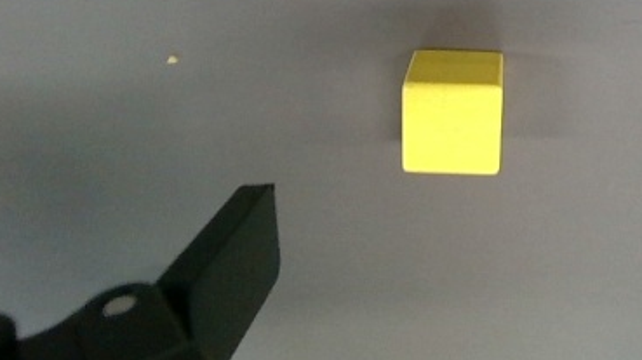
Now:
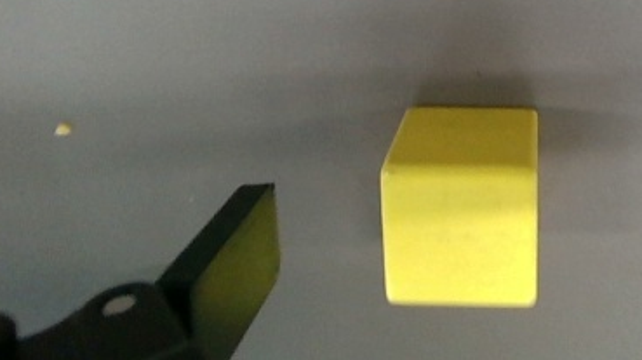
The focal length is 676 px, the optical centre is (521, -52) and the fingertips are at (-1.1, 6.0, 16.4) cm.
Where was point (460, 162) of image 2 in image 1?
[453, 81]
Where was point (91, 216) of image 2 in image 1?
[190, 123]
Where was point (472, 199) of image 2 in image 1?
[460, 104]
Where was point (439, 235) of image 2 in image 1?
[438, 127]
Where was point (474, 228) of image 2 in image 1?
[460, 124]
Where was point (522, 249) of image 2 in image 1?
[491, 137]
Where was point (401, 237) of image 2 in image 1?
[413, 127]
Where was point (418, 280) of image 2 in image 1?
[423, 156]
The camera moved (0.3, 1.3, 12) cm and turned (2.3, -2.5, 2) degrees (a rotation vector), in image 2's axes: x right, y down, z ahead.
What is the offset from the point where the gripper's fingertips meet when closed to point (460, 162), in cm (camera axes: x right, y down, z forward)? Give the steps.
Match in image 1: (453, 81)
Lens distortion: small
Corrected for the turn = (453, 81) rotated by (-2.3, 2.5, -2) degrees = (487, 111)
Disparity in y = 111 − 162 = -51 px
Pixels from centre = 111 − (-52) = 163 px
Depth = (focal length × move down − pixels from centre × move ahead) / disparity = (676 × 1.3 − 163 × 12) / (-51) = (878.8 − 1956) / (-51) = -1077.2 / (-51) = 21.1 cm
Right of the camera = (x − centre x) × depth / focal length = (460 − 521) × 21.1 / 676 = -1.9 cm
Down from the camera = (y − centre y) × depth / focal length = (162 − (-52)) × 21.1 / 676 = 6.7 cm
Offset = (right, down, depth) − fingertips = (-1.9, 6.7, 21.1) − (-1.1, 6.0, 16.4) = (-0.8, 0.7, 4.7) cm
Between the fingers? no
